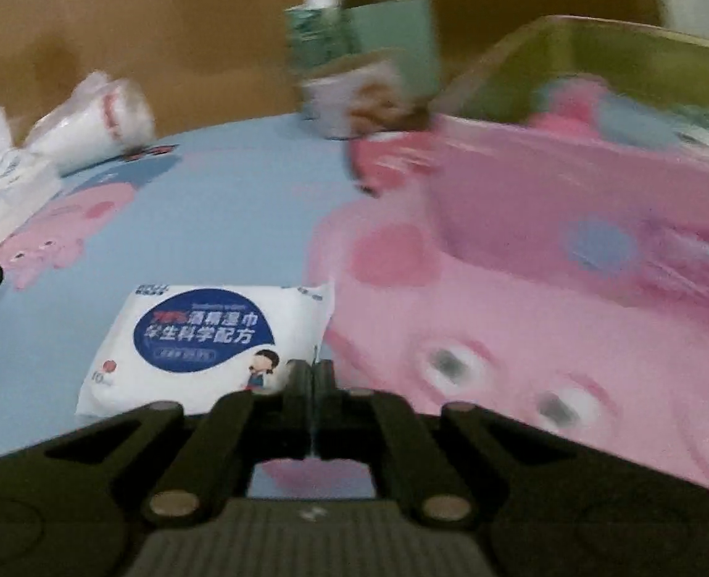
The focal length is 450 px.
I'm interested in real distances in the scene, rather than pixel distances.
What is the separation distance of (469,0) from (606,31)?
0.473ft

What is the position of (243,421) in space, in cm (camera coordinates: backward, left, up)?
(-8.1, 2.0, -2.5)

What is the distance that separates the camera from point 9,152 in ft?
1.14

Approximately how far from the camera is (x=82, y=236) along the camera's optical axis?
0.29 metres

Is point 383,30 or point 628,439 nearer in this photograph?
point 628,439

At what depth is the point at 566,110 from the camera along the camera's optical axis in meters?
0.18

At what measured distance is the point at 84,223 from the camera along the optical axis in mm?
309

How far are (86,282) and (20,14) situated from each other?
508 millimetres

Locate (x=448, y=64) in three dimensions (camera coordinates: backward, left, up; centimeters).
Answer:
(-41.9, -10.2, 22.7)

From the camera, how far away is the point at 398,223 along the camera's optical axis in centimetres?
22.3

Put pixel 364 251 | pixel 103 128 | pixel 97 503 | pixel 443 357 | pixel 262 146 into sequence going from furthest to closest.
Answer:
pixel 103 128 > pixel 262 146 > pixel 364 251 > pixel 443 357 > pixel 97 503

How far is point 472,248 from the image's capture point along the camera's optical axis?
7.46 inches

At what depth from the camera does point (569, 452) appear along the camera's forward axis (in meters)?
0.07

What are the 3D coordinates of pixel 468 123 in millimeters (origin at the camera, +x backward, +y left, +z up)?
(-157, -43, 60)

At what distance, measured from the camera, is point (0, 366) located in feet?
0.62

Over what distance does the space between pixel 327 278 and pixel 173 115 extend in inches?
17.32

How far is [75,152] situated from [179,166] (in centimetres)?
17.4

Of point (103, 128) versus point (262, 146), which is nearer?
point (262, 146)

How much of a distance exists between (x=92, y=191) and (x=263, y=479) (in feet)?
1.14

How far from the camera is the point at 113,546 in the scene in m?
0.04

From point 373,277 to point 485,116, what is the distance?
0.327 ft

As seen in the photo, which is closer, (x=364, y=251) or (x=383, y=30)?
(x=364, y=251)

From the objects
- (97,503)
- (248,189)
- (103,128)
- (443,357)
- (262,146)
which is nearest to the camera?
(97,503)
